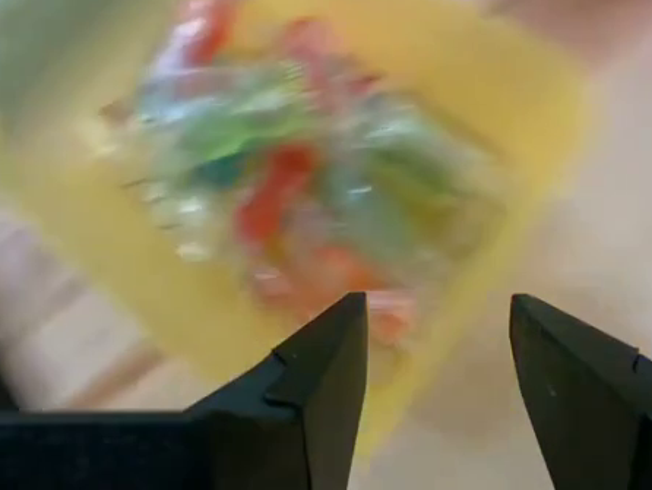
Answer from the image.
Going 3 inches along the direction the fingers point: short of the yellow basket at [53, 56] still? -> Yes.
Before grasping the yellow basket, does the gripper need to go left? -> Yes.
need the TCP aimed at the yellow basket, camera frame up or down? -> up
